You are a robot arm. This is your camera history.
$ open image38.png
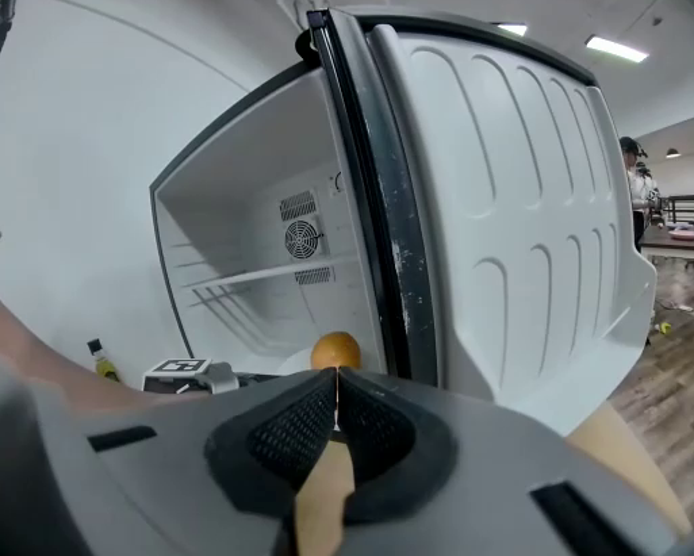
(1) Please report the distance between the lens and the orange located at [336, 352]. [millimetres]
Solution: 258 mm
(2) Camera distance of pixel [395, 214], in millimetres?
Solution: 107 mm
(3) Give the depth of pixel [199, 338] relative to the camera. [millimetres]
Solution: 330 mm
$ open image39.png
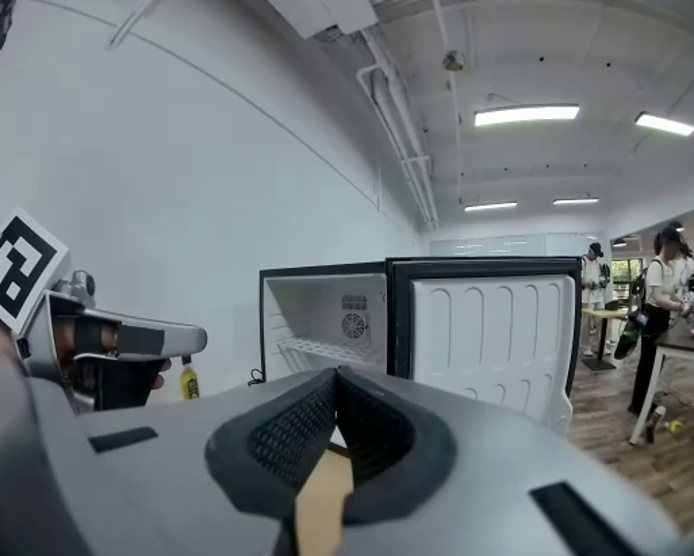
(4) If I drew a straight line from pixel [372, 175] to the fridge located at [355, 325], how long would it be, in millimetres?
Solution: 2028 mm
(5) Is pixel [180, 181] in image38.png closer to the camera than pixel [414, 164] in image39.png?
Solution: yes
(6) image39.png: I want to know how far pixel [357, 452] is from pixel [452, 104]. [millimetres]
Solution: 3172 mm
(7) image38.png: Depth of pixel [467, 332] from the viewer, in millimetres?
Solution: 112 mm
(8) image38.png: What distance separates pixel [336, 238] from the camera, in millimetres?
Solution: 374 mm
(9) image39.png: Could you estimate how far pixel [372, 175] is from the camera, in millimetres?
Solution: 2137 mm
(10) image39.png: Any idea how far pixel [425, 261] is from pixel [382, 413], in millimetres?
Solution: 265 mm
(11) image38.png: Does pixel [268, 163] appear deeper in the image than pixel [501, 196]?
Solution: yes
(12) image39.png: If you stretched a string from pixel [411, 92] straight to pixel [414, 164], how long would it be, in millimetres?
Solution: 888 mm
